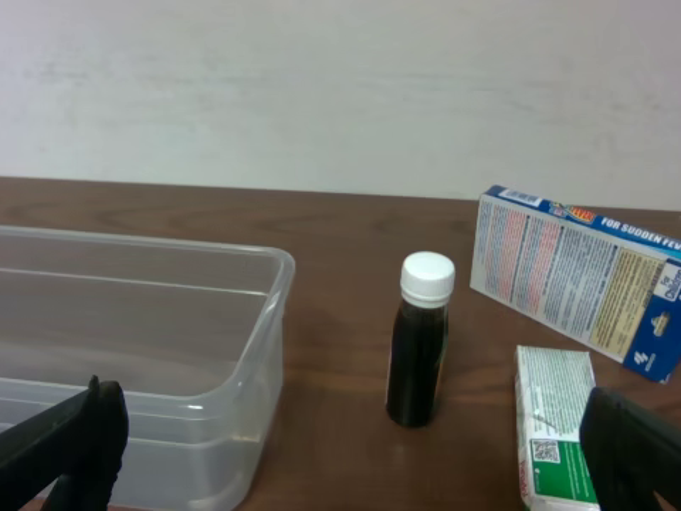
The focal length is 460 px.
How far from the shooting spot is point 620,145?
21.63 inches

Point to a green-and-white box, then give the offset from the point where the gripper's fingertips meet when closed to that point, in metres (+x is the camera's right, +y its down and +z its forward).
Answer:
[556,425], offset (0.122, 0.063, 0.165)

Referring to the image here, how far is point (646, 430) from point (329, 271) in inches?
14.91

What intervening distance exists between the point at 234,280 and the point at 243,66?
0.34m

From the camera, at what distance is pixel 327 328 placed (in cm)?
37.7

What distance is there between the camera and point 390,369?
11.24 inches

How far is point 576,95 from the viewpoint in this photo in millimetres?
527

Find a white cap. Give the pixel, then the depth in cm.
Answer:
[427, 278], 24.6 cm

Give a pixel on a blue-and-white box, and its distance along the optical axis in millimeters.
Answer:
(596, 281), 332 millimeters

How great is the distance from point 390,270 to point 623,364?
210 millimetres

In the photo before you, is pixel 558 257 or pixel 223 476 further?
pixel 558 257

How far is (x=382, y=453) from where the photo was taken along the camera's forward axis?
10.95 inches

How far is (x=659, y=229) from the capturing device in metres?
0.54

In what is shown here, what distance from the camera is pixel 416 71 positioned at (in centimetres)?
53.0

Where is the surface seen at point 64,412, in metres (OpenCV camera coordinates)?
(-0.047, 0.027, 0.079)

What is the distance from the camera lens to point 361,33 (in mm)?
514

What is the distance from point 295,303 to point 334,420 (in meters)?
0.13

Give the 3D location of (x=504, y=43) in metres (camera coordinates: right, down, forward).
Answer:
(0.184, -0.238, 0.507)

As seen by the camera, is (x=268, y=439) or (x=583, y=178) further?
(x=583, y=178)

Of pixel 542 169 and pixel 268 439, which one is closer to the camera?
pixel 268 439
